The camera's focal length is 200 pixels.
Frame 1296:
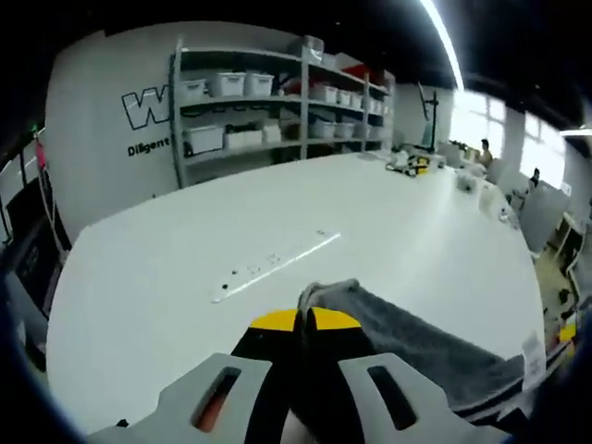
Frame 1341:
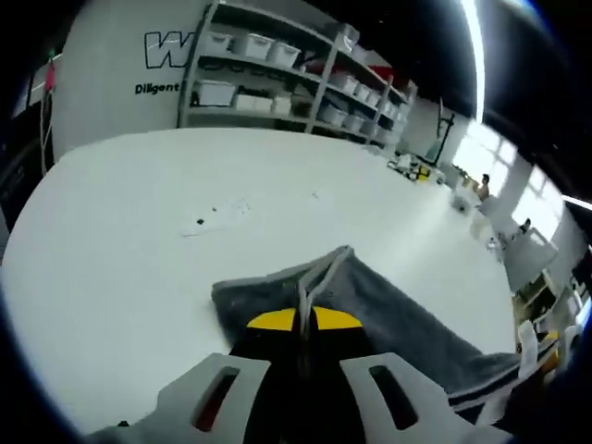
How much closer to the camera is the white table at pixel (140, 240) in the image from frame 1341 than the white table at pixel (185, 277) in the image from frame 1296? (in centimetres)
11 centimetres

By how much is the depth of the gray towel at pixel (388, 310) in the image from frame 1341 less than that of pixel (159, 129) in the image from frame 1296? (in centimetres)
143 centimetres

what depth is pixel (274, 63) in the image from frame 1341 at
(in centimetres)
145 centimetres

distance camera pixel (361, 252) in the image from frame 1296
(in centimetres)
36 centimetres

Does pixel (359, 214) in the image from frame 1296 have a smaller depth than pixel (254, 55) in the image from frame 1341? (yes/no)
yes

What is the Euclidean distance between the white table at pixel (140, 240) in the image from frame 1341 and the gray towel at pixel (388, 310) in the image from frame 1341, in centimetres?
31 centimetres

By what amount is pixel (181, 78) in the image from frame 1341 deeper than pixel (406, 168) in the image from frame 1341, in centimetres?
54 centimetres

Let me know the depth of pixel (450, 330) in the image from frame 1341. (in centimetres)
17 centimetres

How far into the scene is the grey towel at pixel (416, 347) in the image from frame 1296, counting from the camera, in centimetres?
17 centimetres

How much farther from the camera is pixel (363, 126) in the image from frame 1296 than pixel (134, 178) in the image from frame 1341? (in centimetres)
276 centimetres

